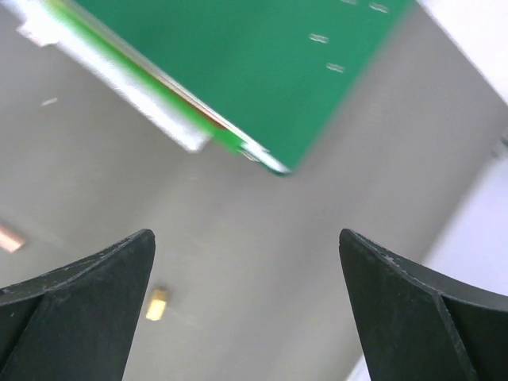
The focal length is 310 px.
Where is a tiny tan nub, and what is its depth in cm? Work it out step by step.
Pixel: (157, 302)
Edges: (152, 320), (162, 289)
Apparent span = sqrt((162 - 152)**2 + (320 - 289)**2) = 33 px
Physical span ~ 3.8 cm
Depth = focal length * physical span / apparent span = 310 * 3.8 / 33 = 35.7 cm
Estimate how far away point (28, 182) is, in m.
0.325
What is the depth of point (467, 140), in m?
0.462
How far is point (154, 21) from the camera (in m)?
0.285
